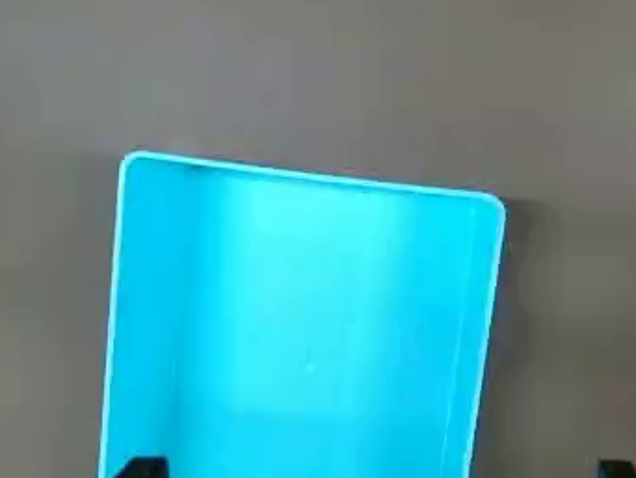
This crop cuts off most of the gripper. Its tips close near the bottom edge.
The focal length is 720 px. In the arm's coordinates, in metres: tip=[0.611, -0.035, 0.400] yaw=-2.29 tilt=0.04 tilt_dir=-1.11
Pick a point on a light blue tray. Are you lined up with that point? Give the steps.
Light blue tray: pixel (292, 376)
Where the gripper would land: (416, 254)
Gap right in the image ≈ -0.098 m
Gap up in the image ≈ -0.096 m
Image right, in the arm's axes = (cos(yaw), sin(yaw)) = (cos(-2.29), sin(-2.29)) = (-0.659, -0.752)
Image up, in the arm's axes = (-sin(yaw), cos(yaw)) = (0.752, -0.659)
Move = gap right × image right + gap up × image up = -0.098 × (-0.659, -0.752) + (-0.096) × (0.752, -0.659) = (-0.008, 0.137) m
New position = tip + move = (0.611, -0.035) + (-0.008, 0.137) = (0.603, 0.102) m
Length of the move = √((-0.008)² + 0.137²) = 0.137 m
Lined up (within 0.02 m)? 0.137 ≥ 0.02, so no
